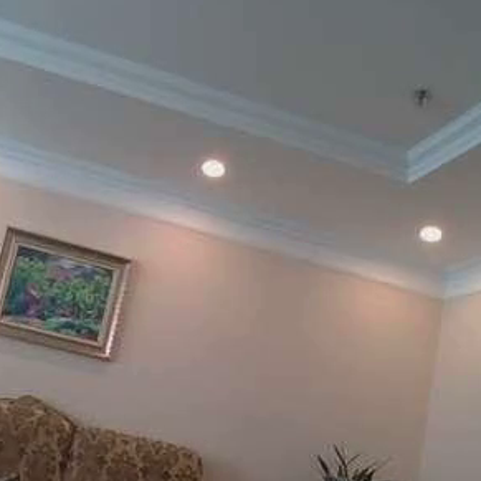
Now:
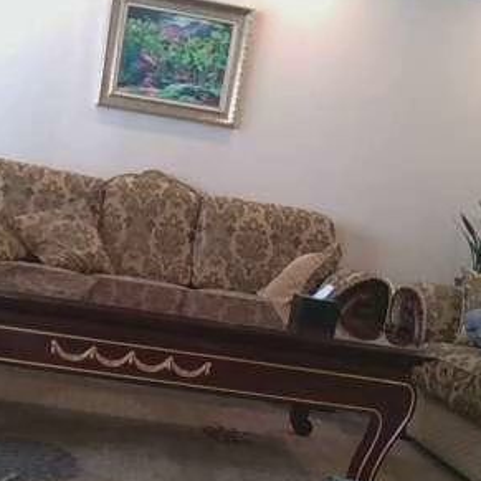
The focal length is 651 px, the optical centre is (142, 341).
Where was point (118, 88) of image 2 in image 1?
[1, 316]
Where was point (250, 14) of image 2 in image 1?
[129, 263]
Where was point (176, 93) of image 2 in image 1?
[57, 326]
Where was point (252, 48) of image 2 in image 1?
[130, 293]
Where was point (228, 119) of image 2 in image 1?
[106, 354]
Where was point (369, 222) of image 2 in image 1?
[235, 458]
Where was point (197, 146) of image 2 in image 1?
[74, 376]
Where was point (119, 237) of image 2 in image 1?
out of view
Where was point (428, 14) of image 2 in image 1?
[283, 279]
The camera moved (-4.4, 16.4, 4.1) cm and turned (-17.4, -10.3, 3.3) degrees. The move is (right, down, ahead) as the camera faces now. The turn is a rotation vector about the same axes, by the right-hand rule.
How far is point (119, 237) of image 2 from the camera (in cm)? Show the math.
In image 1: out of view, so can't triangulate
Depth by eye ≈ 351.0 cm
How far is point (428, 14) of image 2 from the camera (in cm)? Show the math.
In image 1: (283, 279)
Lens distortion: too large to triangulate
Depth by eye ≈ 366.2 cm
